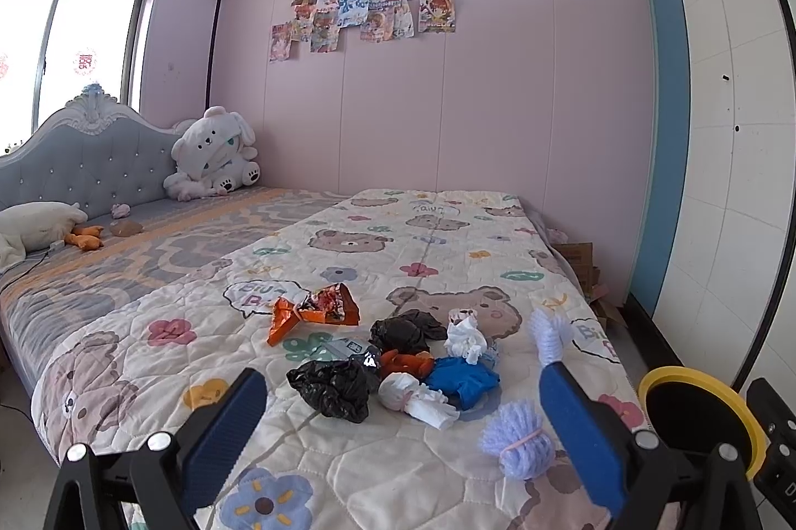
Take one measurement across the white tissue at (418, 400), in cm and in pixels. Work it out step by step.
Physical span ≈ 3.4 cm
Edge pixels: (412, 417), (425, 385)
Span in the image = √((425 − 412)² + (417 − 385)²) = 35 px
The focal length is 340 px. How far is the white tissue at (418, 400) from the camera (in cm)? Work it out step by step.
Depth = focal length × physical span ÷ span in the image = 340 × 3.4 ÷ 35 = 33.0 cm
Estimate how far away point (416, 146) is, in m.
1.805
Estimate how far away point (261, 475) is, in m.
0.229
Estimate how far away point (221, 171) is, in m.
1.920
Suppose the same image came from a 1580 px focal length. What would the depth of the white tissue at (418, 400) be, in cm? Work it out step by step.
Depth = focal length × physical span ÷ span in the image = 1580 × 3.4 ÷ 35 = 153.5 cm
